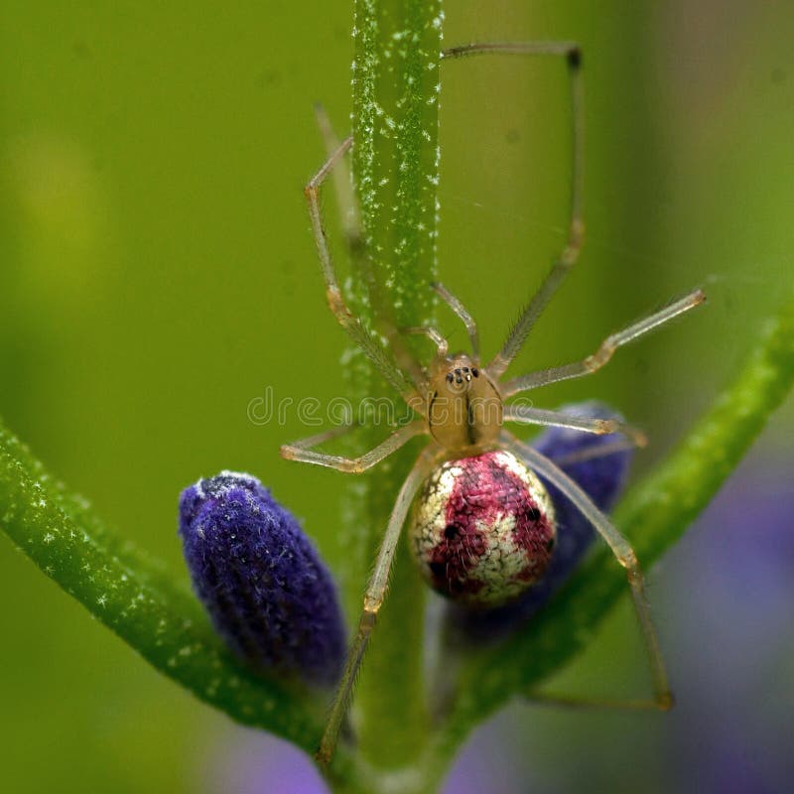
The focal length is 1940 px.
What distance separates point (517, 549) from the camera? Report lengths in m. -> ~0.039 metres
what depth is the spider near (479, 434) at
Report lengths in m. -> ~0.043 metres
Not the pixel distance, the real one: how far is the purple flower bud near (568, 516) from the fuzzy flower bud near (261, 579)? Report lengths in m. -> ~0.007 metres
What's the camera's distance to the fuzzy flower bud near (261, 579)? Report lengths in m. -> ~0.036 metres
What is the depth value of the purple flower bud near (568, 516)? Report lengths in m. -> ~0.040 metres
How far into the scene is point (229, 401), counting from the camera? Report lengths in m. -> ~0.049 metres
